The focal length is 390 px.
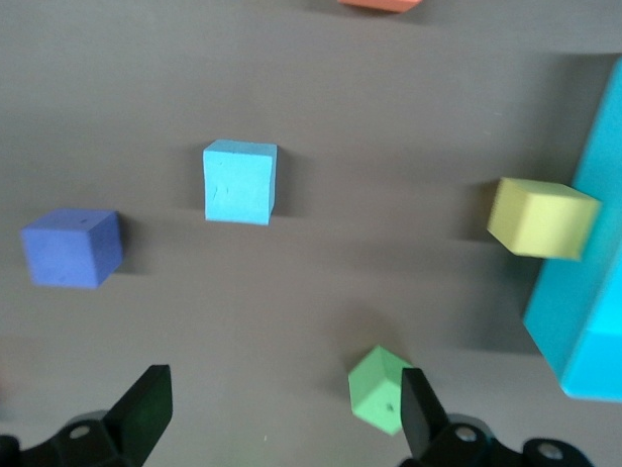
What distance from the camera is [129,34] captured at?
35.2 cm

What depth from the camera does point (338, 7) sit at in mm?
342

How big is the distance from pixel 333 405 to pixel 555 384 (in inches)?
11.55

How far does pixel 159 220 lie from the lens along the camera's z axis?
0.421 metres

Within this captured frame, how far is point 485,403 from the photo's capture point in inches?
20.35

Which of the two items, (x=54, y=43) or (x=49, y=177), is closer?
(x=54, y=43)

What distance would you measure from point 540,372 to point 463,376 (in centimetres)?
9.9

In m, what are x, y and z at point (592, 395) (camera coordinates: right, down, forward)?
(0.272, 0.157, 0.370)

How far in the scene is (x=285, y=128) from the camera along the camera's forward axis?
0.383m

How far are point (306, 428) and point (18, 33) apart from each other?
549 mm

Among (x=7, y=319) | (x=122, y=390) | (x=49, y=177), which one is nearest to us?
(x=49, y=177)

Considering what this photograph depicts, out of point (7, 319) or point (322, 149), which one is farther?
point (7, 319)

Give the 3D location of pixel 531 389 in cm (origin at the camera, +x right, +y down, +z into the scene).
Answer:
(29.1, 20.6, 50.7)

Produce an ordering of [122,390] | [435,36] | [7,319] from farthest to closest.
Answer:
[122,390] > [7,319] > [435,36]

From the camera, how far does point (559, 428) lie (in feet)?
1.752

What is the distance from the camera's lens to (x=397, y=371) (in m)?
0.457

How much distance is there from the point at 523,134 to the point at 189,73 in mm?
329

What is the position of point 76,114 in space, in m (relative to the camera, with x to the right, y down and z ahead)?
(-0.228, -0.115, 0.379)

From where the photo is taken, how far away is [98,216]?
1.310 ft

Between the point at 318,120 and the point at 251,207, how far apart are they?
0.109 meters

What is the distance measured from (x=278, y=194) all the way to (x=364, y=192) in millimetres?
89

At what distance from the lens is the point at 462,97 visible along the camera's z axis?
1.214ft

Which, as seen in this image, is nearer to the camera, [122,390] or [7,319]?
[7,319]
